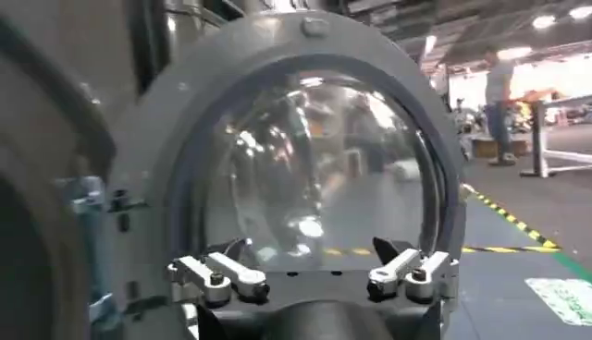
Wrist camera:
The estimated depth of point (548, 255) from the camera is 143 cm.
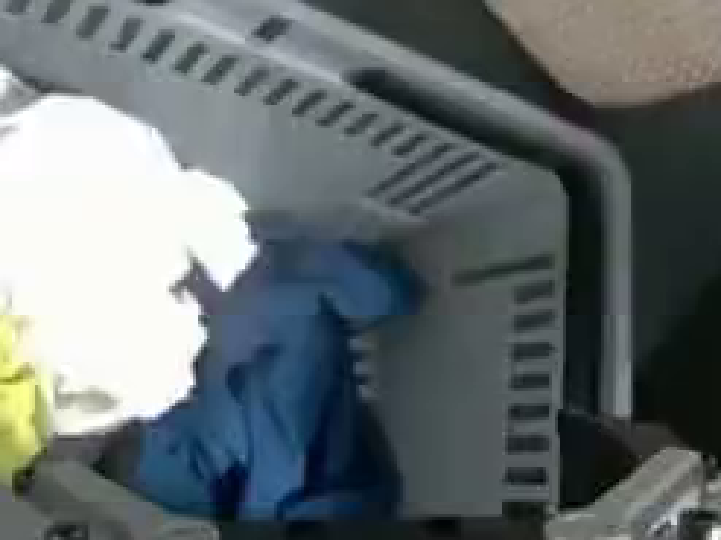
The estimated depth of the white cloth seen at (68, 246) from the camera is 44 cm.
